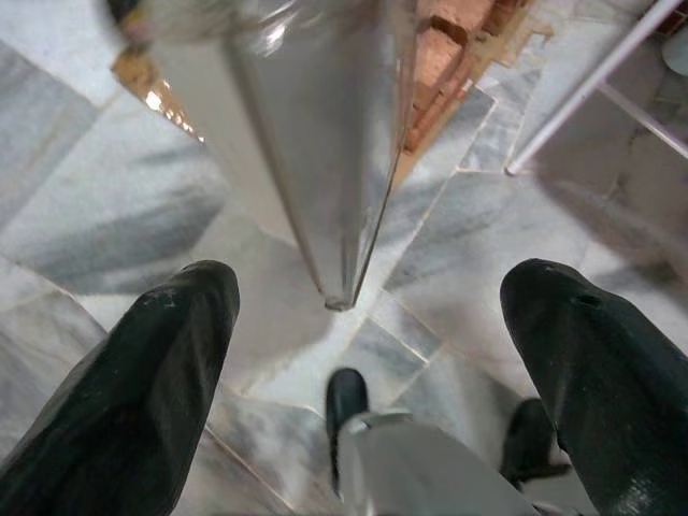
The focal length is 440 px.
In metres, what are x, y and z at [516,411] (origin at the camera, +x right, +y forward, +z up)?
(0.258, 0.663, -0.235)

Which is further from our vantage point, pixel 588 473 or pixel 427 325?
pixel 427 325

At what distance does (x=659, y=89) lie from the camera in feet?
2.611

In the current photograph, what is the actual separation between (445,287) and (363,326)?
146 mm

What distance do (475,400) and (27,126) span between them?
916 millimetres

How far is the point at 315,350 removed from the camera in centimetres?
68.6

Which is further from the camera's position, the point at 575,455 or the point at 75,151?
the point at 75,151

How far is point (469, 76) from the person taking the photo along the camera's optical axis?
0.785 metres

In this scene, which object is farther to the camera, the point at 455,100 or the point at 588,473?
the point at 455,100

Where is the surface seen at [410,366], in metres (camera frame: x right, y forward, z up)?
(0.098, 0.679, -0.170)

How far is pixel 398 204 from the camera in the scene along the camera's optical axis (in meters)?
0.742

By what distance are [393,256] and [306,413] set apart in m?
0.281

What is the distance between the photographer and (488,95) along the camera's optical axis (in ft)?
2.570

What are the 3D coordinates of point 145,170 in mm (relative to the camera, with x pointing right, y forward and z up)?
(-353, 766, 151)

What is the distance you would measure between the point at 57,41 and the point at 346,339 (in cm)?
79.2

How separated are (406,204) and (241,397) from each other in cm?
40.8

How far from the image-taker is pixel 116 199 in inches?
29.72

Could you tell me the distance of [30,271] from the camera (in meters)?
0.732

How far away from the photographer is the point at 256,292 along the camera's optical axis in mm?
708

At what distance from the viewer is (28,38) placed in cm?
84.6

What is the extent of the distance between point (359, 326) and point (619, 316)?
63.3 cm
